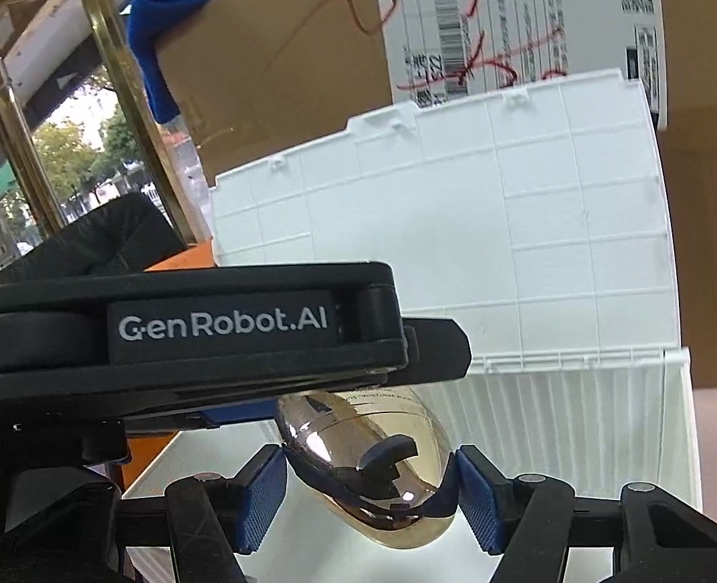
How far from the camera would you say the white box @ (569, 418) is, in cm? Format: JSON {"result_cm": 18.1}
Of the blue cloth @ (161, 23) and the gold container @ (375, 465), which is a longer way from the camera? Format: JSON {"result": "blue cloth"}
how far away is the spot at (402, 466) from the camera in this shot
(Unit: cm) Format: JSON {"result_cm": 11.5}
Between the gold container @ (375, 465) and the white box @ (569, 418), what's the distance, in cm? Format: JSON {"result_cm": 10.4}
